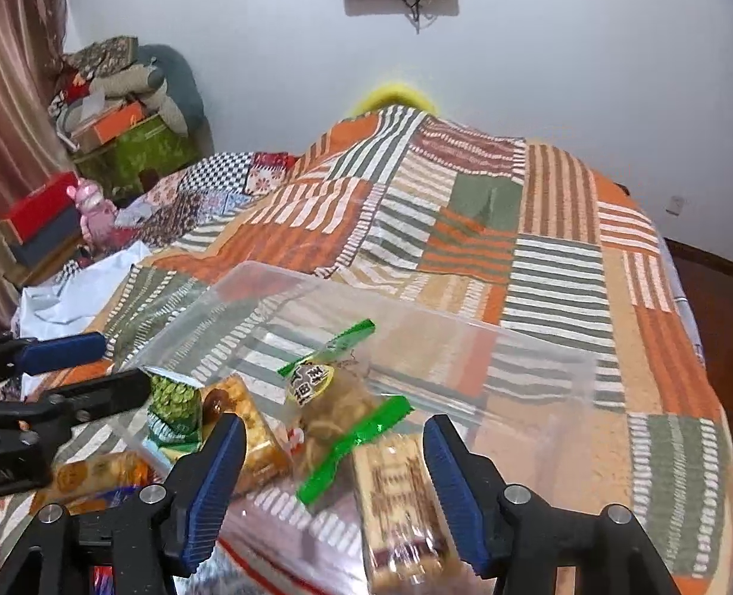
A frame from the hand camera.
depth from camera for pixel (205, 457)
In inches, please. 3.3
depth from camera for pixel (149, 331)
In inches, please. 12.0
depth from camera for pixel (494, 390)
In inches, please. 10.2
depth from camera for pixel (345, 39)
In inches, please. 45.7
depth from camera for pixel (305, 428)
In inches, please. 7.4
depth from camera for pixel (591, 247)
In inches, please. 16.9
